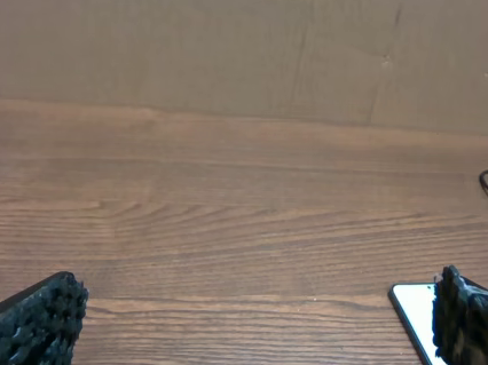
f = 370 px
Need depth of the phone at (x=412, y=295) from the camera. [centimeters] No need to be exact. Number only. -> 32
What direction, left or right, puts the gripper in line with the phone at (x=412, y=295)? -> right
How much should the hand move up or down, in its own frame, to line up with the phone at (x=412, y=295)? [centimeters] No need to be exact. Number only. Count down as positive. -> 18
